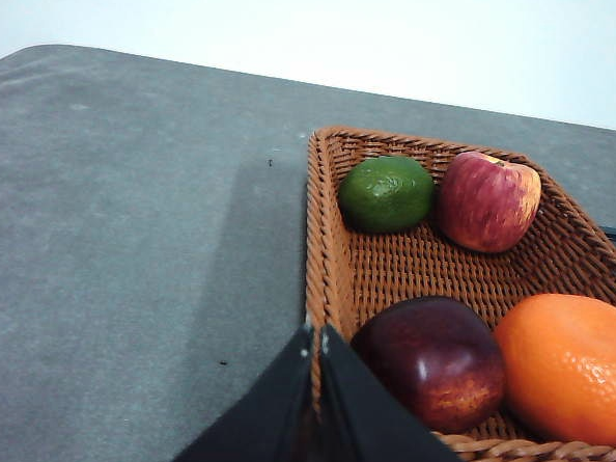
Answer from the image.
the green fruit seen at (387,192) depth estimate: 0.331 meters
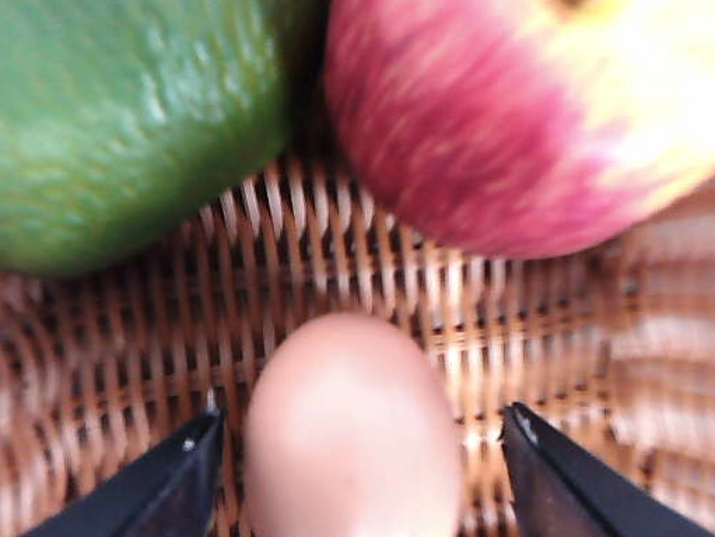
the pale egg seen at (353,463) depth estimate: 0.112 meters
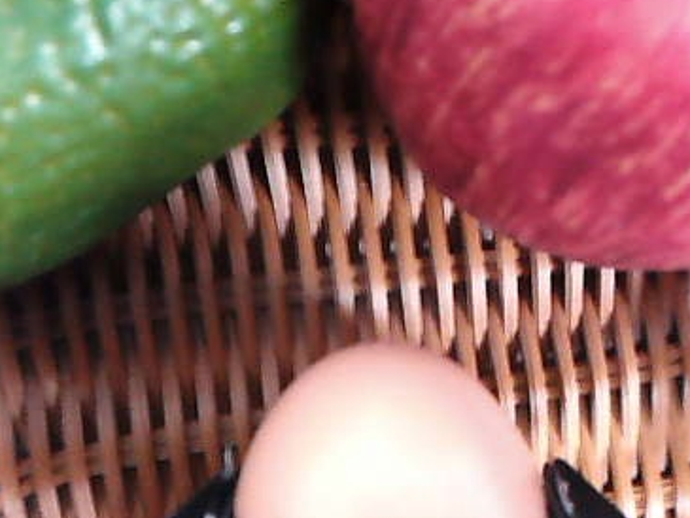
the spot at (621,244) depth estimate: 0.081 meters
